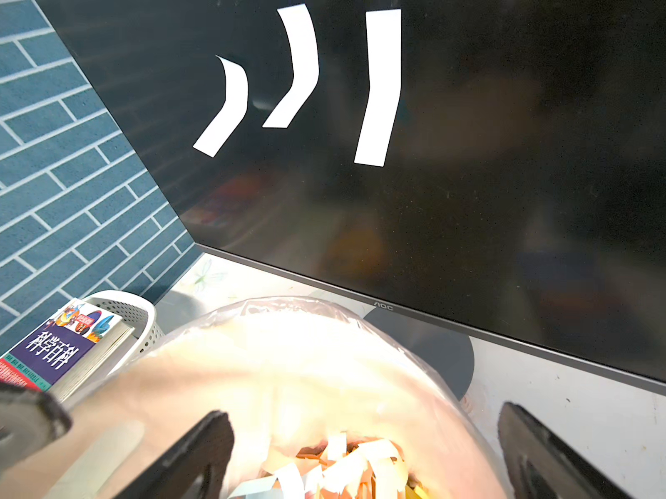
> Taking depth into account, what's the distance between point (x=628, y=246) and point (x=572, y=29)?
4.7 in
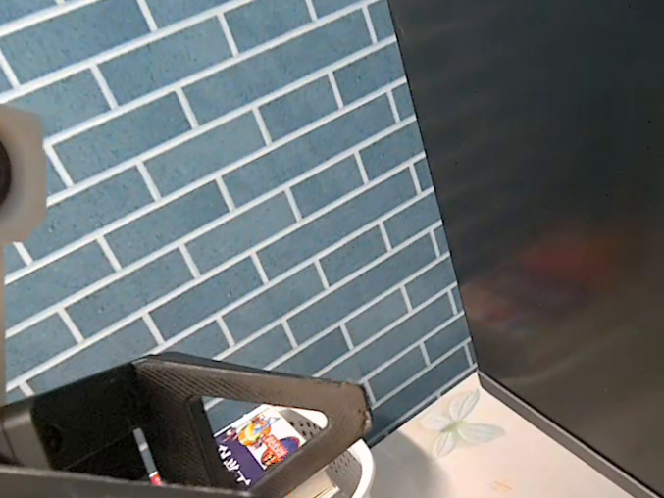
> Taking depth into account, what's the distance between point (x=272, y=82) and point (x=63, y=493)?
25.3 in
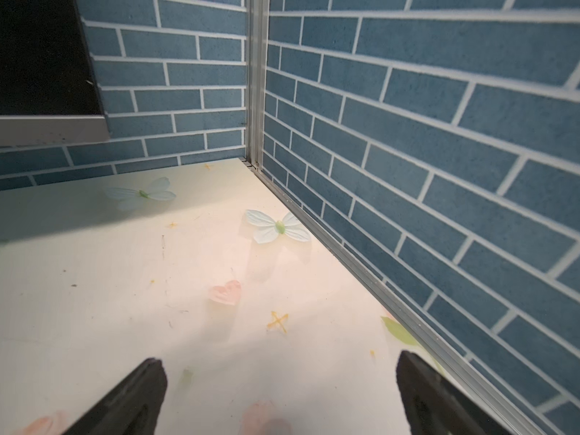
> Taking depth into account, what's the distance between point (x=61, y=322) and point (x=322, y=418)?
10.2 in
